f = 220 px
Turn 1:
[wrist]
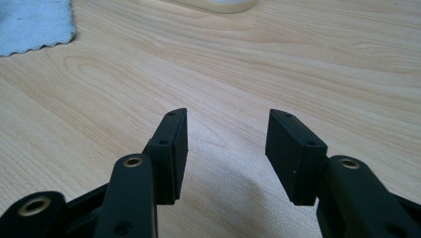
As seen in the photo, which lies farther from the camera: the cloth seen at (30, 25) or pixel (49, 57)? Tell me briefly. The farther one is the cloth seen at (30, 25).
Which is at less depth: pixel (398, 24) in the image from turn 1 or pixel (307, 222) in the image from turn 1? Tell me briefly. That would be pixel (307, 222) in the image from turn 1.
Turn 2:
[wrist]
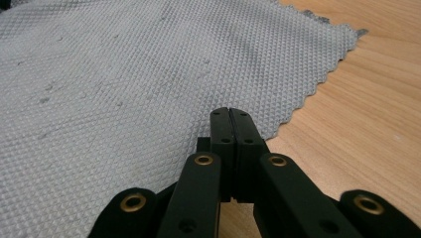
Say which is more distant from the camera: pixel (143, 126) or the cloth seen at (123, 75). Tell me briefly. Farther: the cloth seen at (123, 75)
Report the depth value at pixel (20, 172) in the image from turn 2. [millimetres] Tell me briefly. I'd say 94mm.
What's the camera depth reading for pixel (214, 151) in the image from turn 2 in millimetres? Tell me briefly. Approximately 79mm.
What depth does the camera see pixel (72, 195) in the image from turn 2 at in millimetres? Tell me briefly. The camera is 86mm from pixel (72, 195) in the image from turn 2.
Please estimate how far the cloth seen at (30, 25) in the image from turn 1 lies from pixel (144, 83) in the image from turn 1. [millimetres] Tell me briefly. About 168mm, straight-line.
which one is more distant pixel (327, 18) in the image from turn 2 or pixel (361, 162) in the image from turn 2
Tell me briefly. That's pixel (327, 18) in the image from turn 2.
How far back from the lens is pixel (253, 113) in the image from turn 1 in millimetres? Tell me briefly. It's roughly 152mm from the lens.
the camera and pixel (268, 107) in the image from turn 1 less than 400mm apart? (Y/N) Y.
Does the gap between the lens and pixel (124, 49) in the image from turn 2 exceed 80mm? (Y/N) Y.
